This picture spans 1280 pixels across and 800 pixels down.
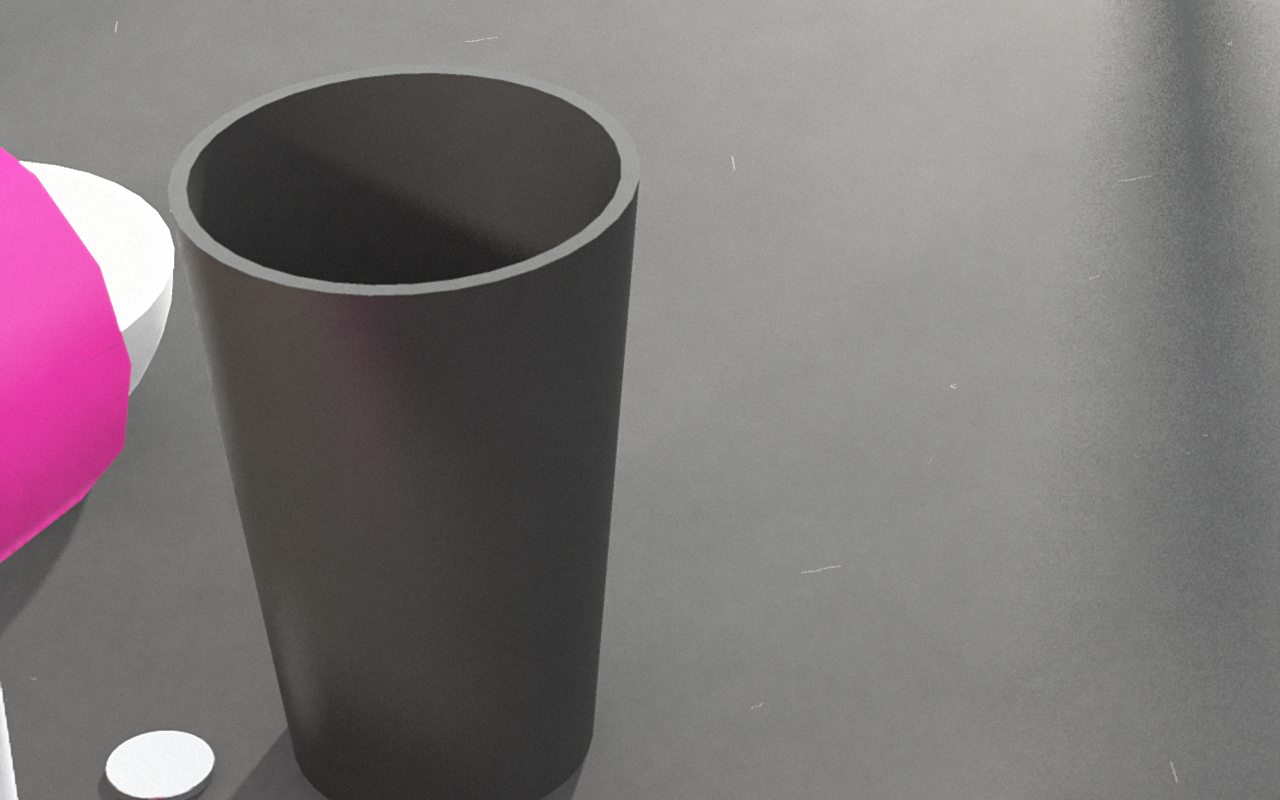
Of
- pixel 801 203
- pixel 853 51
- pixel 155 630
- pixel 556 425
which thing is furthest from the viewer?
pixel 853 51

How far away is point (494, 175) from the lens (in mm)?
649

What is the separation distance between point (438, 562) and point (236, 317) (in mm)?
53

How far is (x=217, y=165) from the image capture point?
628 mm

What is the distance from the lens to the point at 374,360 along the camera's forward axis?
59.0 centimetres

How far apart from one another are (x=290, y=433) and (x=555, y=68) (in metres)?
0.297

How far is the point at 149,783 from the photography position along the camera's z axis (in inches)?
26.03

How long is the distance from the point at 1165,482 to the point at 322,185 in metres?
0.186

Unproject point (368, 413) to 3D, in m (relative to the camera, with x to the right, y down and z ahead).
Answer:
(-0.043, 0.002, 0.597)

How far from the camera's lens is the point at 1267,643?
69.0 centimetres

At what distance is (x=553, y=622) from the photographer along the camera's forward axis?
635 millimetres

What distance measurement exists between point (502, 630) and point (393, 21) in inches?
12.33

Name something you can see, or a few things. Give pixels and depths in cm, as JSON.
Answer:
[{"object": "cup", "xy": [420, 411], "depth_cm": 59.6}]

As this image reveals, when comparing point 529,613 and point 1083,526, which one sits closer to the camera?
point 529,613

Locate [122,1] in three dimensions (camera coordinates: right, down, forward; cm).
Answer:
(-12.6, -9.7, 92.5)

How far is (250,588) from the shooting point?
714 mm

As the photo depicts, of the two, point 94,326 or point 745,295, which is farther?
point 745,295

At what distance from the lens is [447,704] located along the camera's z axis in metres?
0.635
